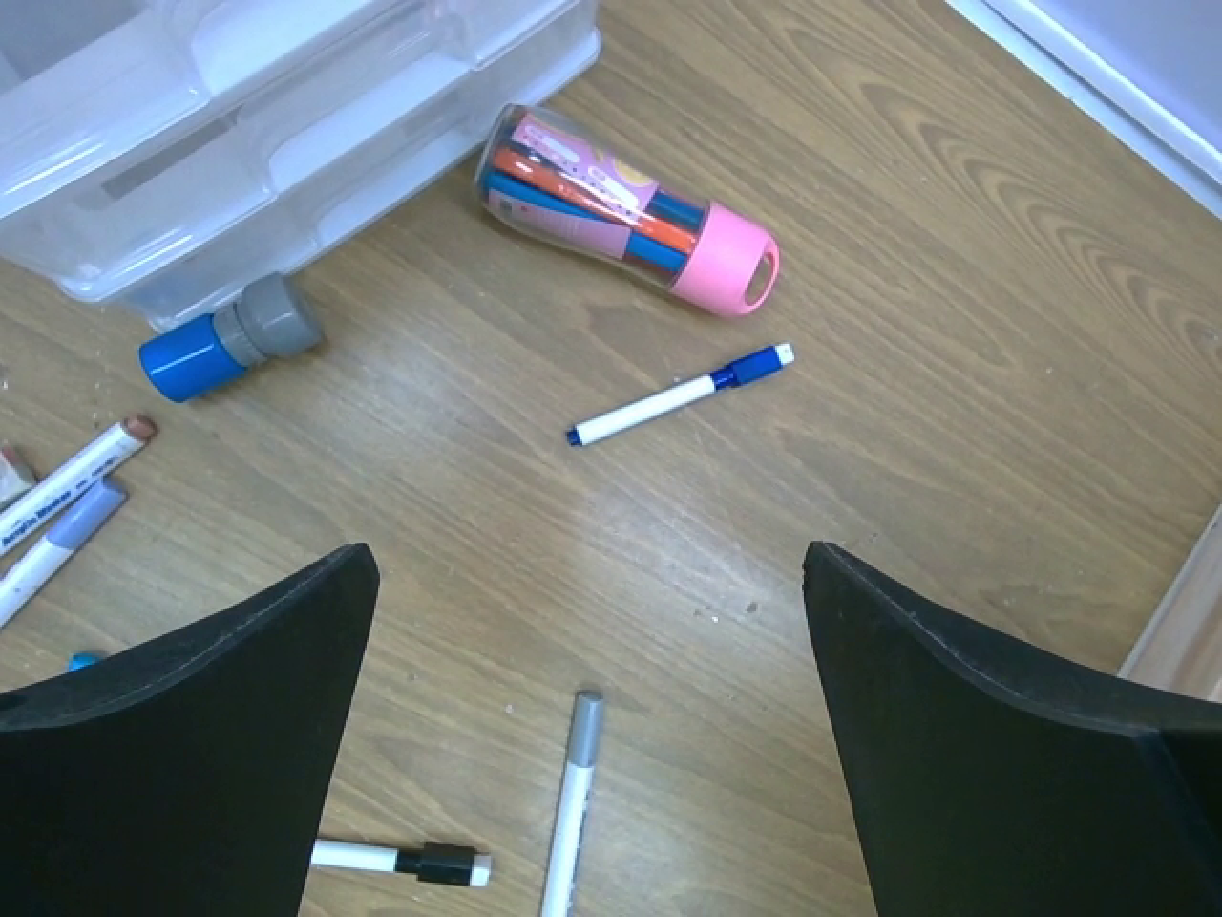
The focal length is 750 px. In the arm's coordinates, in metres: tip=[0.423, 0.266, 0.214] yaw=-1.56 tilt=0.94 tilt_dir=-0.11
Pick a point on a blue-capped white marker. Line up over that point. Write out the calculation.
Blue-capped white marker: pixel (774, 358)
Going straight down, the gripper lands at: (535, 530)
Gap right in the picture ≈ 0.109 m
Gap up in the picture ≈ 0.078 m
Picture right, in the arm's axes = (cos(yaw), sin(yaw)) = (cos(-1.56), sin(-1.56)) = (0.011, -1.000)
Picture up, in the arm's axes = (-sin(yaw), cos(yaw)) = (1.000, 0.011)
Move = gap right × picture right + gap up × picture up = 0.109 × (0.011, -1.000) + 0.078 × (1.000, 0.011) = (0.079, -0.108) m
Goal = tip + move = (0.423, 0.266) + (0.079, -0.108) = (0.502, 0.158) m
Distance to move = √(0.079² + (-0.108)²) = 0.134 m
Lined up before the move (within 0.02 m)? 0.134 ≥ 0.02, so no
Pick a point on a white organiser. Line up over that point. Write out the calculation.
White organiser: pixel (273, 128)
Going straight down, the gripper lands at: (535, 530)
Gap right in the picture ≈ -0.087 m
Gap up in the picture ≈ 0.132 m
Picture right, in the arm's axes = (cos(yaw), sin(yaw)) = (cos(-1.56), sin(-1.56)) = (0.011, -1.000)
Picture up, in the arm's axes = (-sin(yaw), cos(yaw)) = (1.000, 0.011)
Move = gap right × picture right + gap up × picture up = -0.087 × (0.011, -1.000) + 0.132 × (1.000, 0.011) = (0.131, 0.088) m
Goal = tip + move = (0.423, 0.266) + (0.131, 0.088) = (0.554, 0.354) m
Distance to move = √(0.131² + 0.088²) = 0.158 m
Lined up before the move (within 0.02 m)? 0.158 ≥ 0.02, so no
